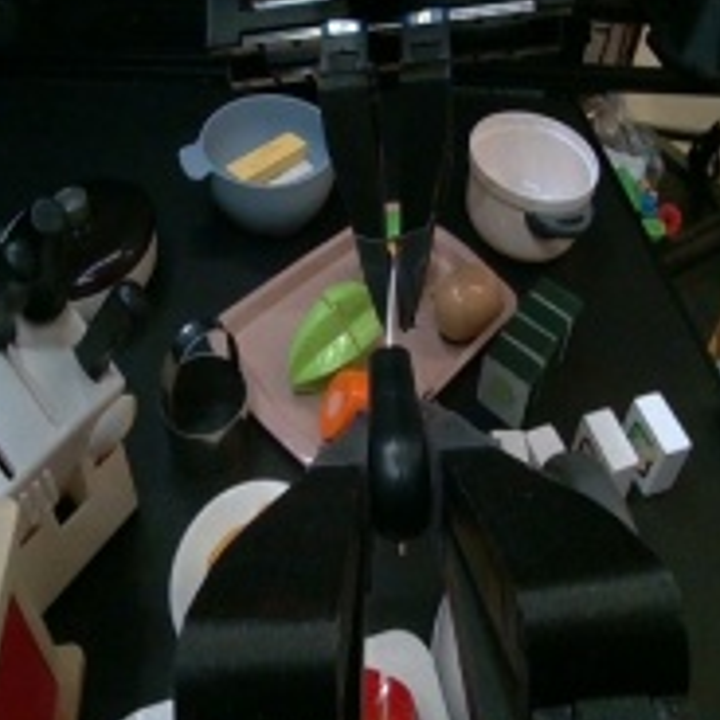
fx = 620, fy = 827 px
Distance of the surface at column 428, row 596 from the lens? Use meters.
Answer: The range from the camera to the surface at column 428, row 596 is 0.348m.
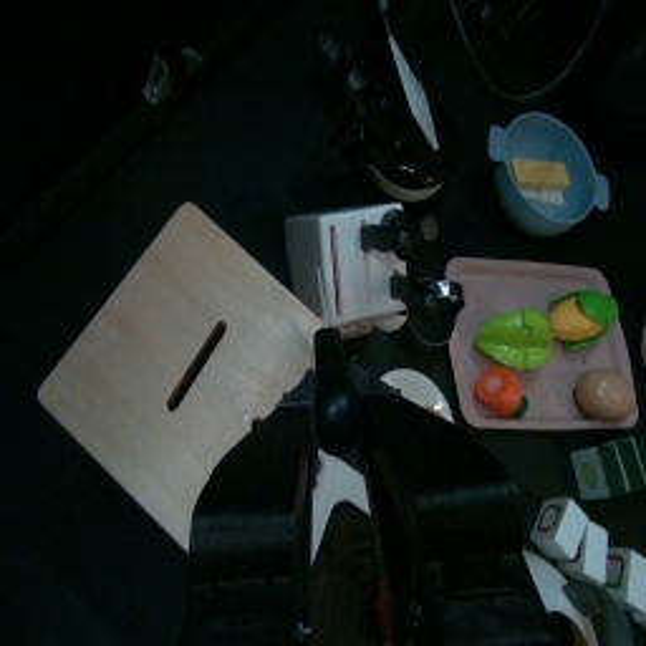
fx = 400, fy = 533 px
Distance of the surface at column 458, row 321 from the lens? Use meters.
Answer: The range from the camera to the surface at column 458, row 321 is 0.425m.
